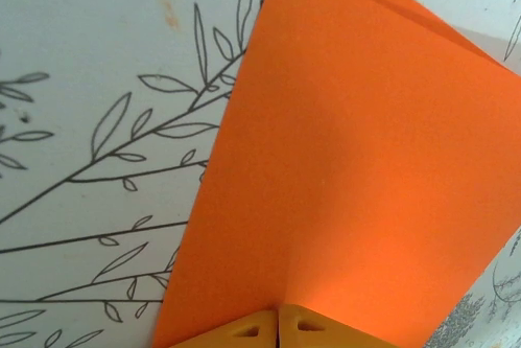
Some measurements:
[request] Do I correct left or right to get aligned with the paper at (378,153)? Use a full sentence.
[reply] To line up with the paper at (378,153), the gripper must shift right.
[request] In the wrist camera's image, what's the vertical gap between the paper at (378,153) and the gripper's pointing direction? Roughly is fine. Use a full sentence.
[reply] In the gripper frame, the vertical correction needed to align with the paper at (378,153) is 42 millimetres up.
